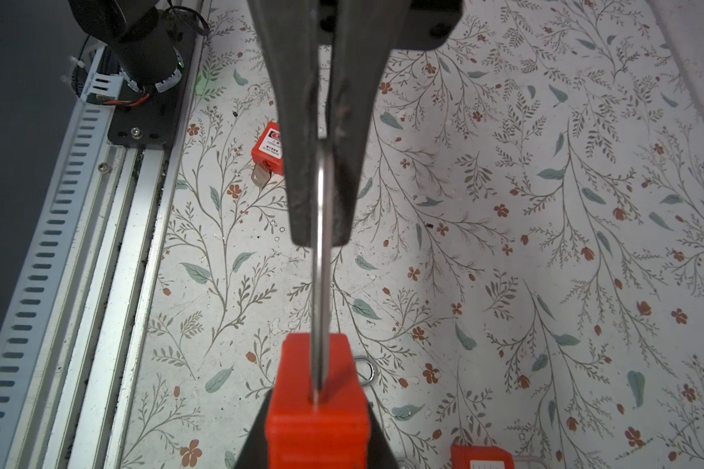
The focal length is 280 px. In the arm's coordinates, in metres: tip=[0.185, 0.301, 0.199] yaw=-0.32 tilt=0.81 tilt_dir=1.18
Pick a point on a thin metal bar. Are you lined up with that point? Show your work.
Thin metal bar: pixel (320, 284)
Spot straight below the gripper: (314, 404)
Offset right in the image ≈ -0.002 m
Offset up in the image ≈ 0.029 m
Image right, in the arm's axes = (cos(yaw), sin(yaw)) = (cos(-0.32), sin(-0.32)) = (0.949, -0.315)
Image up, in the arm's axes = (-sin(yaw), cos(yaw)) = (0.315, 0.949)
Move = offset right × image right + offset up × image up = -0.002 × (0.949, -0.315) + 0.029 × (0.315, 0.949) = (0.007, 0.028) m
Goal = tip + move = (0.185, 0.301) + (0.007, 0.028) = (0.192, 0.329) m
Length of the move = √(0.007² + 0.028²) = 0.029 m
Lined up (within 0.02 m)? 0.029 ≥ 0.02, so no
